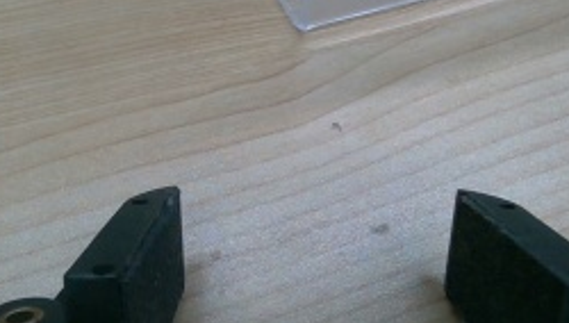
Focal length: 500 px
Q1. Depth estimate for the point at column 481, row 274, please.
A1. 108 millimetres

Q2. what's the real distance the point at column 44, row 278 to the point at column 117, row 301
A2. 81 millimetres

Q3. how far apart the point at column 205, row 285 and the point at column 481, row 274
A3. 76 millimetres

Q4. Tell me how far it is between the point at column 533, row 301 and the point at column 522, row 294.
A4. 3 millimetres

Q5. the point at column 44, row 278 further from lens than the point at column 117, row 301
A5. Yep

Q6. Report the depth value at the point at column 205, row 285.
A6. 143 millimetres

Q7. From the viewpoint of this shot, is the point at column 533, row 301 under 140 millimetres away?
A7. Yep

